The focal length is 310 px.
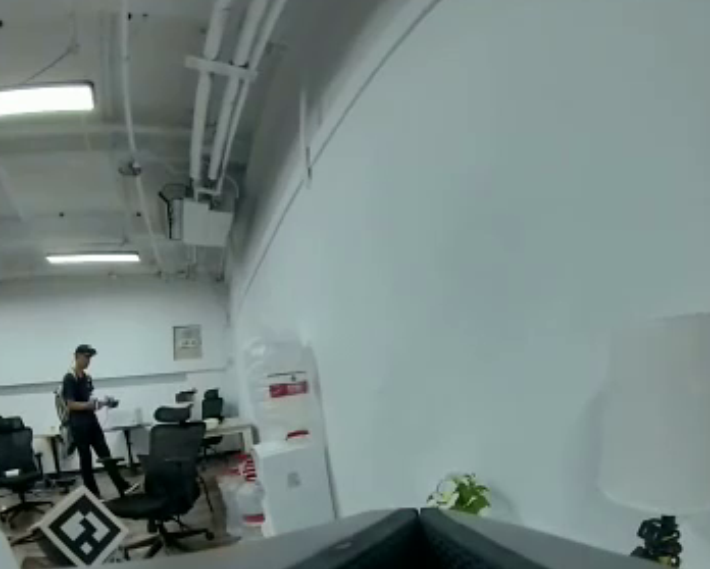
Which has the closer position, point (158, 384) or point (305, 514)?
point (305, 514)

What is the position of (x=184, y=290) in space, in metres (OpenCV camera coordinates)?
(-2.900, 0.012, 5.226)

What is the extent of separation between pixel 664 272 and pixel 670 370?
0.175m

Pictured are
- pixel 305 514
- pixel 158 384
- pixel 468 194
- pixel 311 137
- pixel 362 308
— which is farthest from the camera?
pixel 158 384

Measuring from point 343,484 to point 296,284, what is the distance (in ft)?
3.329

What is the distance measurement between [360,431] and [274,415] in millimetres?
483

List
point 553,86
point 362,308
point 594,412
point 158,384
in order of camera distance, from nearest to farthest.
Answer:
point 594,412, point 553,86, point 362,308, point 158,384

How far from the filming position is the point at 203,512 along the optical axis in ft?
8.240

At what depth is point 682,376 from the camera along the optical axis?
6.70 inches

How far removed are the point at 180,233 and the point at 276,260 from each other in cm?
206.5

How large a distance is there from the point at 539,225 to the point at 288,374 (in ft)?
3.876

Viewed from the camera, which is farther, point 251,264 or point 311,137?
point 251,264

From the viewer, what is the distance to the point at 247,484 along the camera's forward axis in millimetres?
1894

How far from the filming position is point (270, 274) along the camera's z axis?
226.1 centimetres

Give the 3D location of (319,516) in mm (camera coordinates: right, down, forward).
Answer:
(-206, 1006, 1143)

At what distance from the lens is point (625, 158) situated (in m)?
0.336

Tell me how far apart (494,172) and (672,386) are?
0.491 metres

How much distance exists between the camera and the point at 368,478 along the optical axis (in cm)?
93.2

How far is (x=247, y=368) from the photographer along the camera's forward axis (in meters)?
1.390

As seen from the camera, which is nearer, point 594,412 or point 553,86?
point 594,412

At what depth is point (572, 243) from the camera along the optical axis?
407mm

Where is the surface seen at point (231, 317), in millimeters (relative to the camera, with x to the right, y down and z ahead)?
(-1871, 440, 4698)

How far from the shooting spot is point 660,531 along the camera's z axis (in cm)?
14.6
